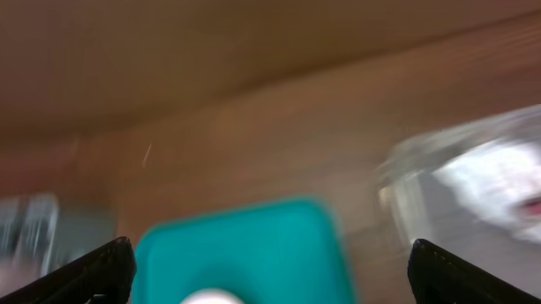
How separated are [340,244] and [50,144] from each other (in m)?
0.57

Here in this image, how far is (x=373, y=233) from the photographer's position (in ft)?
1.23

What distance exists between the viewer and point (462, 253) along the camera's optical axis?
0.34 metres

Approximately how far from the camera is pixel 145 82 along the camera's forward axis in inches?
17.25

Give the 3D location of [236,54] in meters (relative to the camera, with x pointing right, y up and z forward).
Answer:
(-0.048, 0.141, 0.409)

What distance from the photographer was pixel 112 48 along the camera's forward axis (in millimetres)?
360

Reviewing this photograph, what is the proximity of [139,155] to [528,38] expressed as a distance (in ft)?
2.07

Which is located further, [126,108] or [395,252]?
[126,108]

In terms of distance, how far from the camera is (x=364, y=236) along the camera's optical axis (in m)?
0.38

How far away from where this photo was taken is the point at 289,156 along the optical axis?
43.6 cm

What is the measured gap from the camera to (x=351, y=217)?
1.269 ft

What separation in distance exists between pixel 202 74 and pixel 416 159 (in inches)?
13.12

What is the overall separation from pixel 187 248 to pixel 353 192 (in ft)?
0.83

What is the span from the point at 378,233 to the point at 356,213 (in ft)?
0.12

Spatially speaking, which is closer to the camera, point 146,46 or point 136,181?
point 146,46

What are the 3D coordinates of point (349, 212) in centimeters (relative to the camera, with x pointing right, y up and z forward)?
(10.8, -8.2, 38.9)

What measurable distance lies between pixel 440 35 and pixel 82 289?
1.712ft

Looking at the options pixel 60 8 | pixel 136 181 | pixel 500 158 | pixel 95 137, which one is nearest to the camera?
pixel 60 8

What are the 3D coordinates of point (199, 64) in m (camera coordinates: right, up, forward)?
(-0.105, 0.129, 0.420)

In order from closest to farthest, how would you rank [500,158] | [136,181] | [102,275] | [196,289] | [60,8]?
[102,275] → [60,8] → [500,158] → [196,289] → [136,181]

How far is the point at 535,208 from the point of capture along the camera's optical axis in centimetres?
31.5

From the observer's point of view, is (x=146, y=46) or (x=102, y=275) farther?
(x=146, y=46)

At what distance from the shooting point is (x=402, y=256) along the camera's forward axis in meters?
0.36
